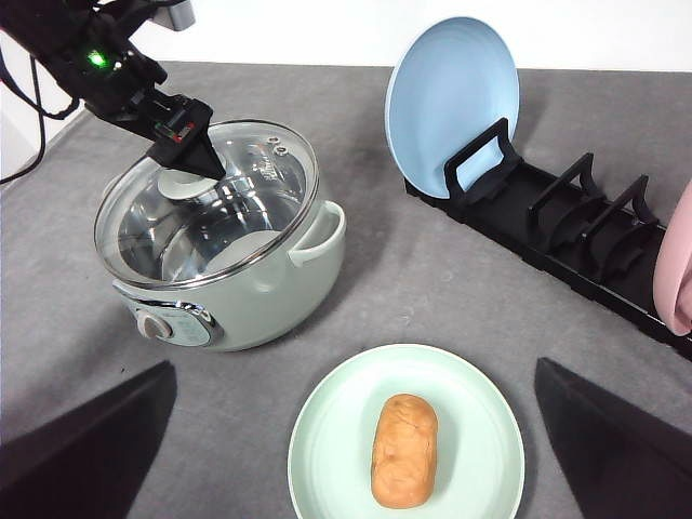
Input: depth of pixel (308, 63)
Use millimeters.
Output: 911 mm
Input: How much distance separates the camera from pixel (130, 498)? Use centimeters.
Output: 9.4 cm
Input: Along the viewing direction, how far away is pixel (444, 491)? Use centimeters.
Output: 40.8 cm
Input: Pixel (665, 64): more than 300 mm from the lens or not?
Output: yes
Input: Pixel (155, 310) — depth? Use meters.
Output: 0.460 m
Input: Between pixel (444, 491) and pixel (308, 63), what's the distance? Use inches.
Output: 30.2 in
